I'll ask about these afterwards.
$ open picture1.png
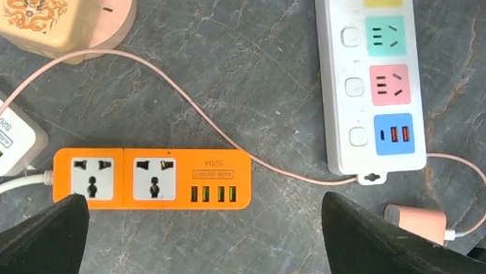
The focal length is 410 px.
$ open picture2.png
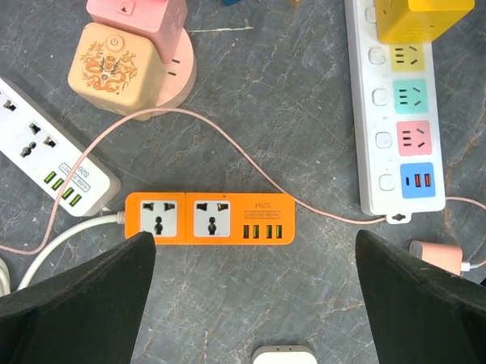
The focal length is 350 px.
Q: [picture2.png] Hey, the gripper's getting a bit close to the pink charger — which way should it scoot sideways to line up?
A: Right.
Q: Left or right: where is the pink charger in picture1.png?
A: Right.
